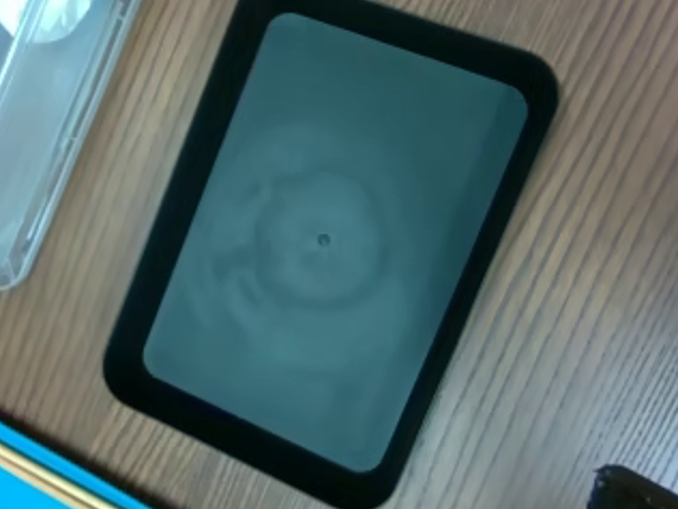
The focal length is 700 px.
Operator: depth of the point at <533, 194>
I need it in millimetres. Just the number.
Robot: 420
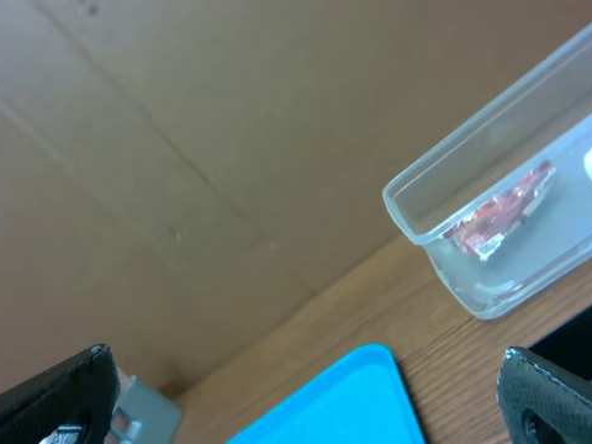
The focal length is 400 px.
Operator: depth of the point at <421, 305>
I need it in millimetres. Just the number.
Robot: 448
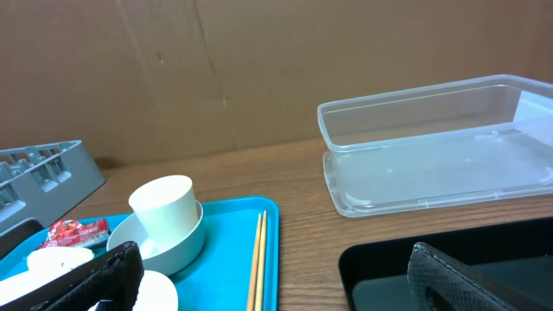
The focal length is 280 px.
Operator: depth of the point at <353, 72>
I need it in millimetres. Just the number.
Robot: 562
